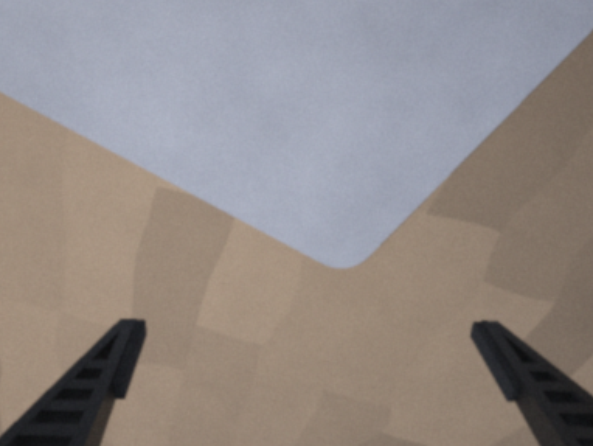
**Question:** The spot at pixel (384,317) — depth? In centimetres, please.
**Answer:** ~26.1 centimetres

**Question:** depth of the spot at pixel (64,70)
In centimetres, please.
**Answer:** ~19.2 centimetres

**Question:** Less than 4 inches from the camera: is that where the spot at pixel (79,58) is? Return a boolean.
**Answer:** false

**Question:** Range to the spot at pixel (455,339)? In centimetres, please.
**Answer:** ~26.7 centimetres

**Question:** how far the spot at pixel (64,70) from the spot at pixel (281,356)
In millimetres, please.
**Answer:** ~178 millimetres

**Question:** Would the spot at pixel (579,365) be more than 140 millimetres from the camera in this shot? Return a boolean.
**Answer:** true

